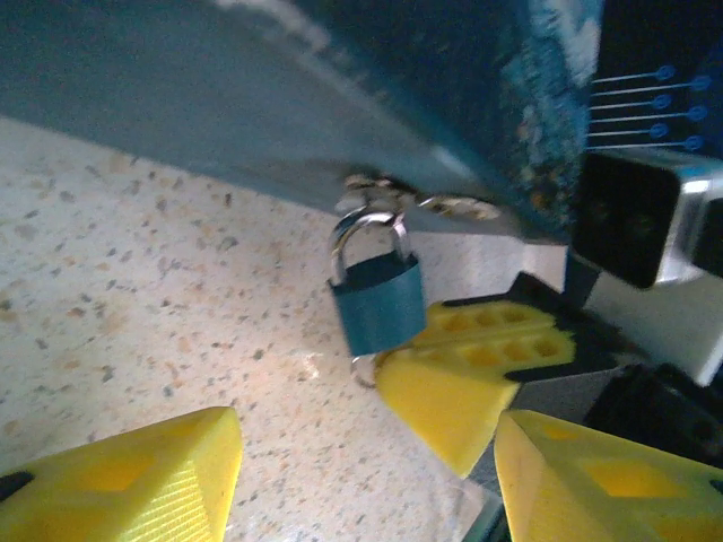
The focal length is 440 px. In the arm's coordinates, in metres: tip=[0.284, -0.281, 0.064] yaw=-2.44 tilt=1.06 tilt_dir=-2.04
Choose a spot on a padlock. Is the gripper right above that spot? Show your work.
Padlock: at (377, 293)
Going straight down, the gripper lands at: (205, 381)
Gap right in the image ≈ 0.018 m
Gap up in the image ≈ 0.027 m
Image right, in the arm's axes = (cos(yaw), sin(yaw)) = (cos(-2.44), sin(-2.44)) = (-0.764, -0.645)
Image up, in the arm's axes = (-sin(yaw), cos(yaw)) = (0.645, -0.764)
Move = gap right × image right + gap up × image up = 0.018 × (-0.764, -0.645) + 0.027 × (0.645, -0.764) = (0.004, -0.032) m
Goal = tip + move = (0.284, -0.281) + (0.004, -0.032) = (0.288, -0.313) m
Distance to move = √(0.004² + (-0.032)²) = 0.032 m
Lined up (within 0.02 m)? 0.032 ≥ 0.02, so no
